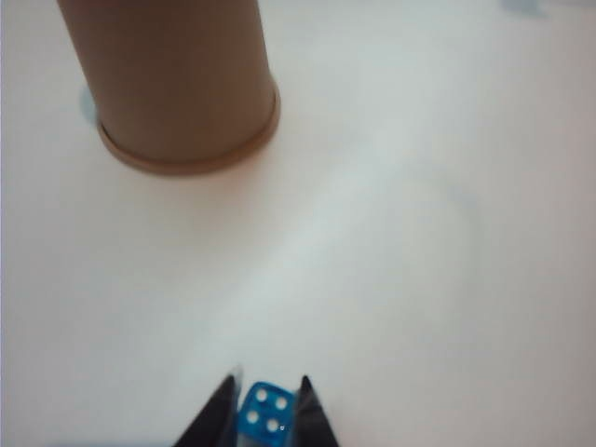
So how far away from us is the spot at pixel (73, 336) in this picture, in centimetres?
12.5 centimetres
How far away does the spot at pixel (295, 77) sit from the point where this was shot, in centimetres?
18.6 centimetres
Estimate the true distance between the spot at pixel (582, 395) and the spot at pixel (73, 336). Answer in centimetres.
14.6 centimetres
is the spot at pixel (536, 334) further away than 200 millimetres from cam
no
